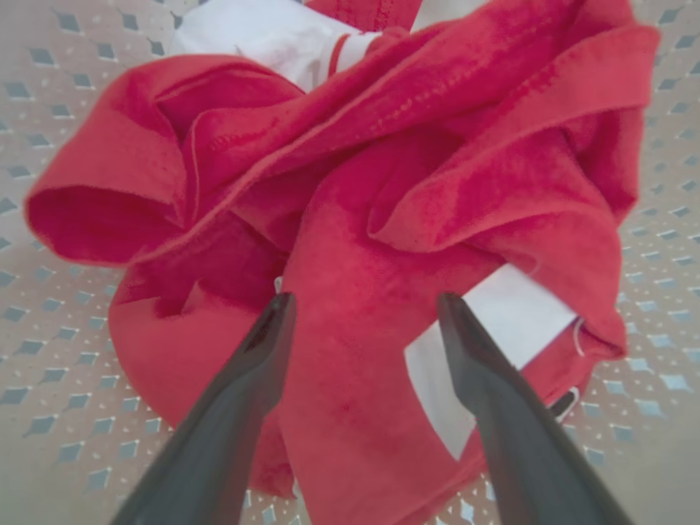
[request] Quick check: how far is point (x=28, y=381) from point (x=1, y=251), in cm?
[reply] 5.3 cm
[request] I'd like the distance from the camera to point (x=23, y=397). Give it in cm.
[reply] 14.3 cm
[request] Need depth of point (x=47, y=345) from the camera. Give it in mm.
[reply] 160 mm
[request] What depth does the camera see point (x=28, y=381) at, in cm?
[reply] 14.8 cm
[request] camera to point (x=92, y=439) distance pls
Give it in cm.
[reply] 14.8 cm
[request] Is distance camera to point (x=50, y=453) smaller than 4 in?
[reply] no
